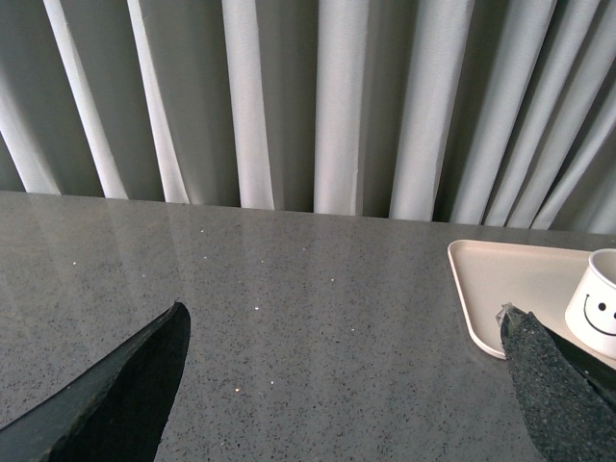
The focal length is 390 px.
**Question:** Does the TCP fall short of the mug after 10 centimetres along its heading?
**Answer:** Yes.

**Question:** If you want to line up with the mug, is it a left or a right move?
**Answer:** right

